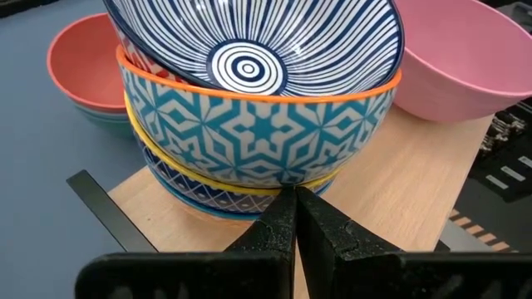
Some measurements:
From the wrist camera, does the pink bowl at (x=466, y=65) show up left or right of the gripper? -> The pink bowl at (x=466, y=65) is positioned to the gripper's right.
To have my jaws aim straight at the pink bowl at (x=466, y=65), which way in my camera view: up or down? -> From the wrist cam's viewpoint, getting the tool on the pink bowl at (x=466, y=65) means going up.
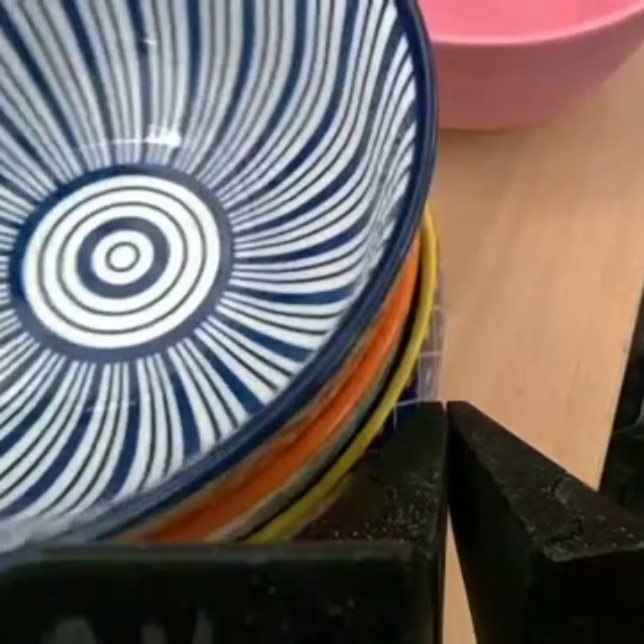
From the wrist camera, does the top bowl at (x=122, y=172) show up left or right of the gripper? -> The top bowl at (x=122, y=172) is positioned to the gripper's left.
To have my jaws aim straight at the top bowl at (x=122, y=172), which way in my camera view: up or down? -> From the wrist cam's viewpoint, getting the tool on the top bowl at (x=122, y=172) means going up.
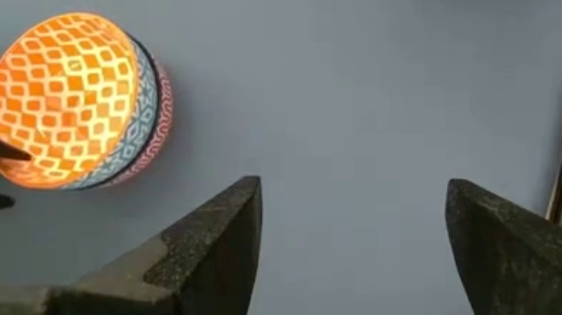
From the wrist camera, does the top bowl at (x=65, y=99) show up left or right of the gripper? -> The top bowl at (x=65, y=99) is positioned to the gripper's left.
